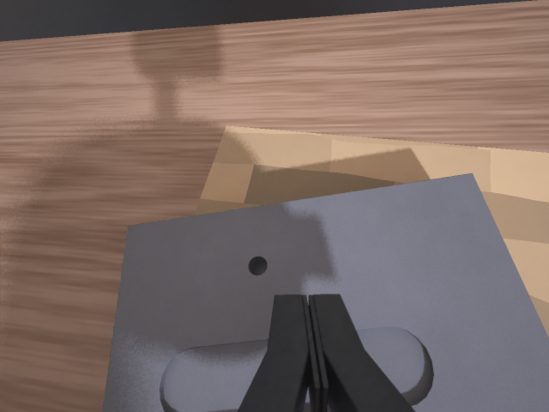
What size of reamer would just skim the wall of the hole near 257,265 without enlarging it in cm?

1.0 cm

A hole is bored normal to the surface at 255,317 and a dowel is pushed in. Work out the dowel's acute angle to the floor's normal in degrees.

0°

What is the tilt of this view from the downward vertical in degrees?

27°

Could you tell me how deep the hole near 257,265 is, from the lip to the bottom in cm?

1.1 cm

